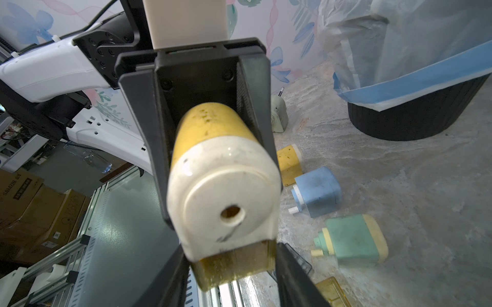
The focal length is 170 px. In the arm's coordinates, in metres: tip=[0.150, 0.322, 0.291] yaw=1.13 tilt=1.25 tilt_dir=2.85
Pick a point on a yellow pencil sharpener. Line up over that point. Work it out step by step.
Yellow pencil sharpener: at (223, 186)
Going straight down, the gripper lands at: (236, 251)
Offset right in the image ≈ 0.018 m (measured in the arm's xy plane; from this camera angle, the point appears left of the landing spot)
Offset up in the image ≈ 0.004 m
Image right, in the arm's axes = (cos(yaw), sin(yaw)) = (cos(1.13), sin(1.13)) = (0.427, 0.904)
Image up, in the arm's axes = (-sin(yaw), cos(yaw)) = (-0.904, 0.427)
Move = offset right × image right + offset up × image up = 0.018 × (0.427, 0.904) + 0.004 × (-0.904, 0.427) = (0.004, 0.018) m
New position = tip + move = (0.150, 0.322) + (0.004, 0.018) = (0.154, 0.340) m
Distance to move = √(0.004² + 0.018²) = 0.018 m
Lined up already (within 0.02 m)? 0.018 < 0.02, so yes
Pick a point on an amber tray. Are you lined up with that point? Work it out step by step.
Amber tray: at (234, 268)
Going straight down, the gripper lands at: (236, 251)
Offset right in the image ≈ -0.001 m
Offset up in the image ≈ -0.007 m
Image right, in the arm's axes = (cos(yaw), sin(yaw)) = (cos(1.13), sin(1.13)) = (0.427, 0.904)
Image up, in the arm's axes = (-sin(yaw), cos(yaw)) = (-0.904, 0.427)
Move = offset right × image right + offset up × image up = -0.001 × (0.427, 0.904) + (-0.007) × (-0.904, 0.427) = (0.006, -0.004) m
New position = tip + move = (0.150, 0.322) + (0.006, -0.004) = (0.156, 0.318) m
Distance to move = √(0.006² + (-0.004)²) = 0.007 m
Lined up (within 0.02 m)? 0.007 < 0.02, so yes
